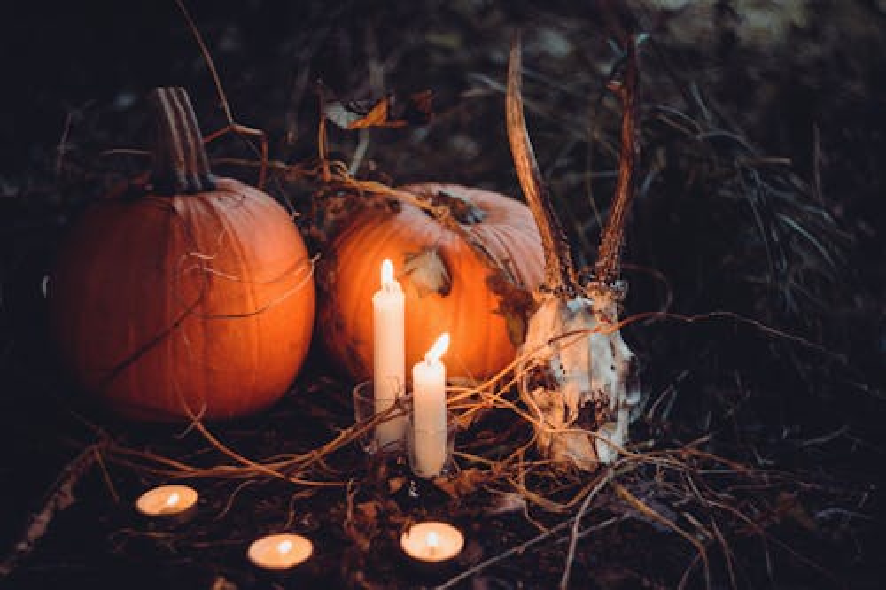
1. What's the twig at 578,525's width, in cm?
0.5 cm.
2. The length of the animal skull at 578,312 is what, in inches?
11.8 in.
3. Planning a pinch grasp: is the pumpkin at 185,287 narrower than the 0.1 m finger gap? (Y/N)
N.
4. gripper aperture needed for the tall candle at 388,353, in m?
0.023 m.
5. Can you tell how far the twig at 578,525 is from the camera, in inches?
31.3 in.
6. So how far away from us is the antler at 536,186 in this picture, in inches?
33.8 in.
